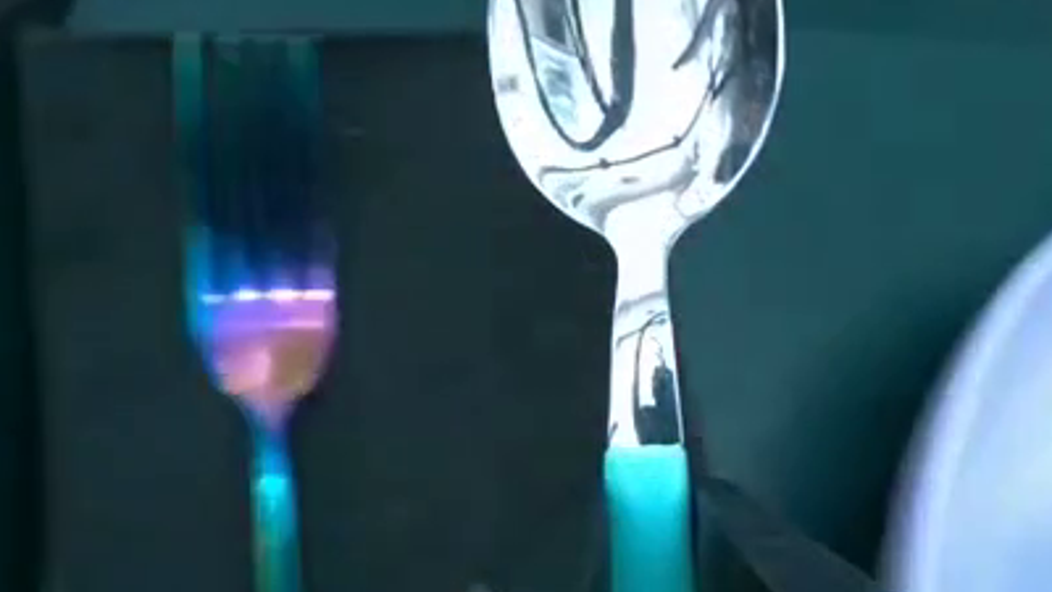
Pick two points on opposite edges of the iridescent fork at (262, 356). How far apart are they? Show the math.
Actual span ≈ 2.2 cm
Edges: (207, 360), (327, 353)
Span in pixels = √((327 − 207)² + (360 − 353)²) = 120 px
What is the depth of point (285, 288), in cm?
16.9
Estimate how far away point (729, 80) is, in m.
0.115
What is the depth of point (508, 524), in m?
0.171
